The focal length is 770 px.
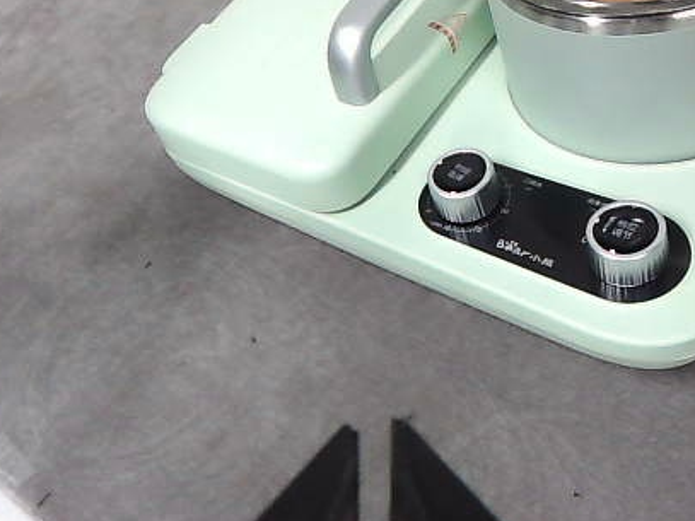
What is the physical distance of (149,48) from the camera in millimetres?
666

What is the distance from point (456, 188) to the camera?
370 millimetres

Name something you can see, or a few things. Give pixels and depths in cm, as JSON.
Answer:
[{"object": "lidded small steamer", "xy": [663, 74], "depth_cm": 32.3}]

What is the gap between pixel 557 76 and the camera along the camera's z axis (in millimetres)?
351

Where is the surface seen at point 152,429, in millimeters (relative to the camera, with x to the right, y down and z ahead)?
(-109, 95, 437)

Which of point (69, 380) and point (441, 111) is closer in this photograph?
point (441, 111)

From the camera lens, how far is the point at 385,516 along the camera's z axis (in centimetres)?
36.5

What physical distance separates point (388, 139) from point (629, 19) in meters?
0.14

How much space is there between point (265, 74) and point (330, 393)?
18.6cm

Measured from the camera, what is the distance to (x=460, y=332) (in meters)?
0.41

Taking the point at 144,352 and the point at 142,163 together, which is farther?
the point at 142,163

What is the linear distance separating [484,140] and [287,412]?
180 mm

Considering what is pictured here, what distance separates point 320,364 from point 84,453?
0.14m

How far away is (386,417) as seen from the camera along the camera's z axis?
1.295 ft

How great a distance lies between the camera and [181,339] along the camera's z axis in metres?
0.47

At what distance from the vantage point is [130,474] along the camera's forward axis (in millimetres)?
425

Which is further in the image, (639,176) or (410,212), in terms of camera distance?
(410,212)

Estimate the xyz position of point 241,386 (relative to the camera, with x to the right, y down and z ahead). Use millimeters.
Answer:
(-60, 71, 435)
